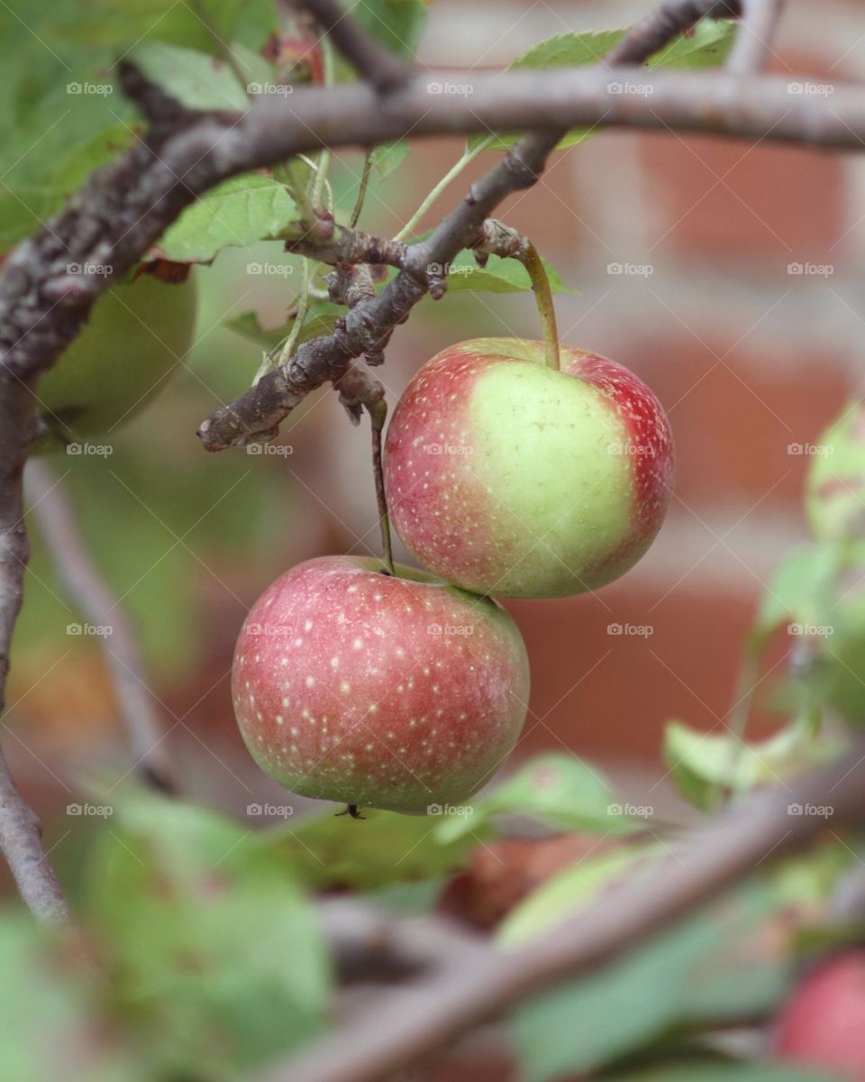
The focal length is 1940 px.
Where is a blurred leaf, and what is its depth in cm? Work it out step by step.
Location: (596, 47)
Edge pixels: (469, 135), (731, 27)
Size in pixels = √((731 - 469)² + (135 - 27)²) = 283 px
Physical size ≈ 6.2 cm
Depth = focal length × physical size / size in pixels = 1940 × 6.2 / 283 = 42.5 cm
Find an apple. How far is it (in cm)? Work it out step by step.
Location: (378, 686)
Edge pixels: (233, 660), (523, 712)
Size in pixels = √((523 - 233)² + (712 - 660)²) = 295 px
Physical size ≈ 7.0 cm
Depth = focal length × physical size / size in pixels = 1940 × 7.0 / 295 = 46.0 cm
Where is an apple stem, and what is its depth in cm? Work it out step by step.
Location: (379, 482)
Edge pixels: (375, 402), (388, 573)
Size in pixels = √((388 - 375)² + (573 - 402)²) = 171 px
Physical size ≈ 4.1 cm
Depth = focal length × physical size / size in pixels = 1940 × 4.1 / 171 = 46.5 cm
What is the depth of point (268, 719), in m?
0.46
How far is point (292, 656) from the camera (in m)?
0.46
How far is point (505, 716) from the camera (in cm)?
46.9
